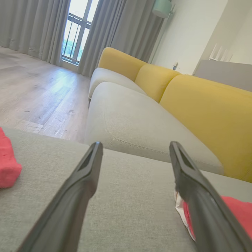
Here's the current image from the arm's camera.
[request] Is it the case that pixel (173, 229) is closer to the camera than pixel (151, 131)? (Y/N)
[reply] Y
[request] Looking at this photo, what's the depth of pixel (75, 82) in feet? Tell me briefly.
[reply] 8.8 ft or so.
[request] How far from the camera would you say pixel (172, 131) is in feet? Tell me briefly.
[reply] Estimated at 2.5 ft.
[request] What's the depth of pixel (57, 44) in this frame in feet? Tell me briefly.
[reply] 10.7 ft, roughly.
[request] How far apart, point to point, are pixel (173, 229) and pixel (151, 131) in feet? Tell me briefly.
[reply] Straight line: 1.5 ft.
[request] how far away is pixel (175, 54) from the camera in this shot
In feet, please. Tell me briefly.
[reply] Roughly 8.0 ft from the viewpoint.
